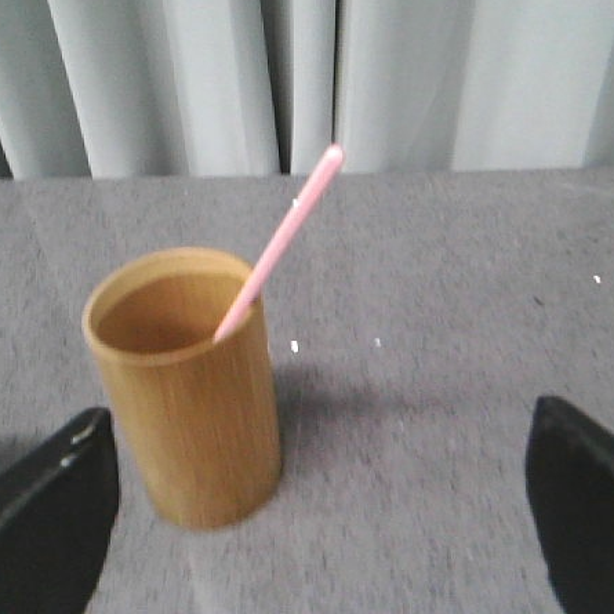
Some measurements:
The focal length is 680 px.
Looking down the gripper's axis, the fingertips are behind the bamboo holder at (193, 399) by 6.4 in.
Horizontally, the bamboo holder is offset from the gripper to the left.
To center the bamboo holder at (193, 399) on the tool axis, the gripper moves 2.4 in to the left and 3.5 in down.
